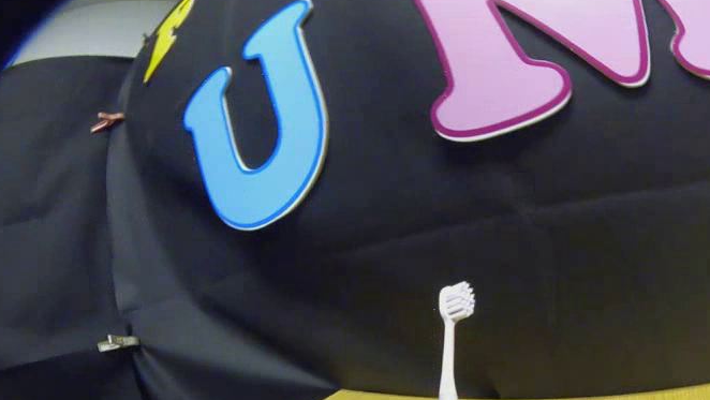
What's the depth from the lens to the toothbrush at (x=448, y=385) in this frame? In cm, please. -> 13.3
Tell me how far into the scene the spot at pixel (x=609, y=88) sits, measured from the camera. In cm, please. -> 20.8
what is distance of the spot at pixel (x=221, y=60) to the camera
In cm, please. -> 48.4
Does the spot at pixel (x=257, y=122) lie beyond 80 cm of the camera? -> No.
